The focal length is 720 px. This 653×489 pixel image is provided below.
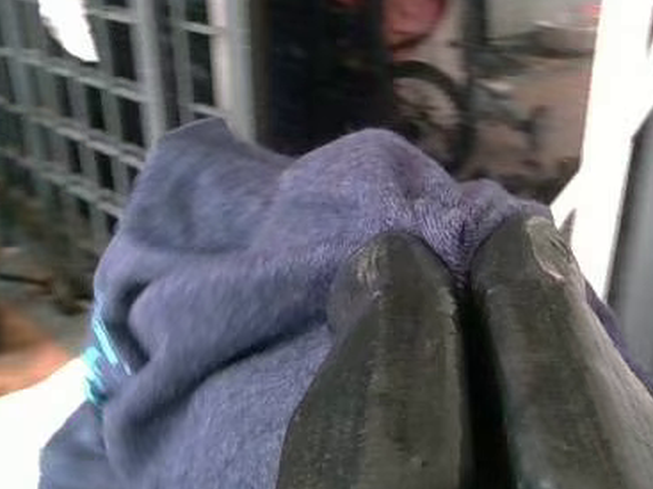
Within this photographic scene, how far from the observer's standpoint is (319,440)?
0.06m

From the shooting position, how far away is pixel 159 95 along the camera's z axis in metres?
1.20

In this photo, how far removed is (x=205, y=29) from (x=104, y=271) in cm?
102.1

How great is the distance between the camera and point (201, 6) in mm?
1129

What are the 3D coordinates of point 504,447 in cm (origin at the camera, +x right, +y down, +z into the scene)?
(1.5, 1.7, 6.2)

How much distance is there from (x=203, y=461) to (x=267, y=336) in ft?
0.07

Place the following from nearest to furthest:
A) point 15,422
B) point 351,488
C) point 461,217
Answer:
point 351,488 → point 461,217 → point 15,422

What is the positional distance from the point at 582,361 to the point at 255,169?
0.338 feet

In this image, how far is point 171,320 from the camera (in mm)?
135

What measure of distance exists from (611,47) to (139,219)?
706 millimetres

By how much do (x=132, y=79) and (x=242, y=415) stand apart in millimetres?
1242

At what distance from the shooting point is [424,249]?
84 mm

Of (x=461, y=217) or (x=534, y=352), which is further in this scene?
(x=461, y=217)

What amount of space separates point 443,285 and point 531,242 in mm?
12

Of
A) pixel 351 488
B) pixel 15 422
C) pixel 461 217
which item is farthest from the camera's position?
pixel 15 422

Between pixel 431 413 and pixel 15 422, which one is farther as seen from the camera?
pixel 15 422

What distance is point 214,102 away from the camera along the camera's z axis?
1.18 m

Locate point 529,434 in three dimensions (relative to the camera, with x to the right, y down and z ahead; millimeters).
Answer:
(17, 16, 60)

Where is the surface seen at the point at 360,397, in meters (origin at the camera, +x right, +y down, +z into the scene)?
(0.003, 0.013, 0.063)

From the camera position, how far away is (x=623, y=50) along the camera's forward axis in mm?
732

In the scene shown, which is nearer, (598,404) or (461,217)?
(598,404)

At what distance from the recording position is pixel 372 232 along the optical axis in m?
0.10

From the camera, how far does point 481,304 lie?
7.6 cm
